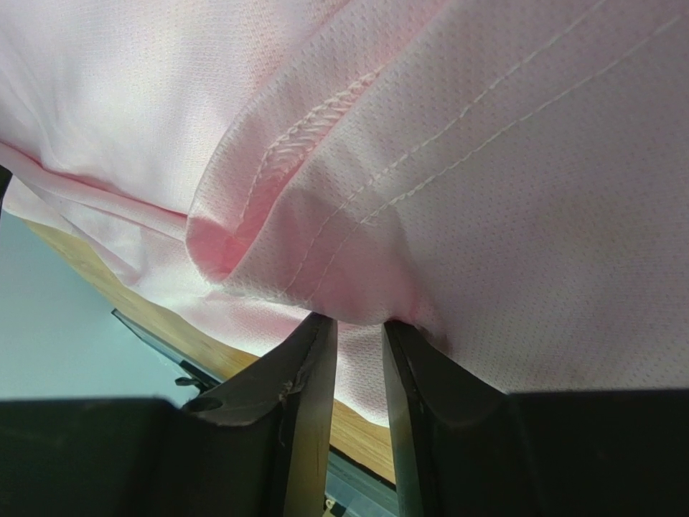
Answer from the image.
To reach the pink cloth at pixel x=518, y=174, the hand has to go right.
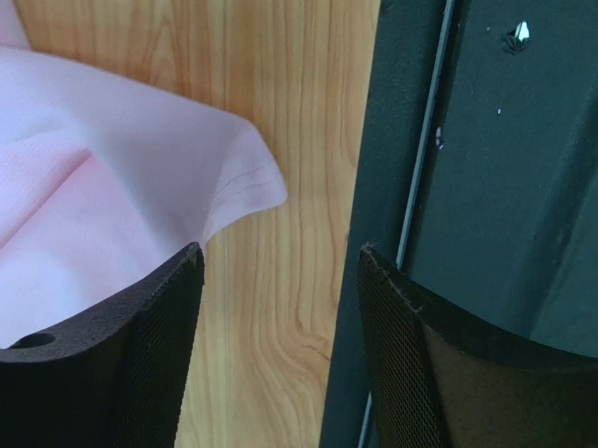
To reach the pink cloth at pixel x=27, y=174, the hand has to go left.
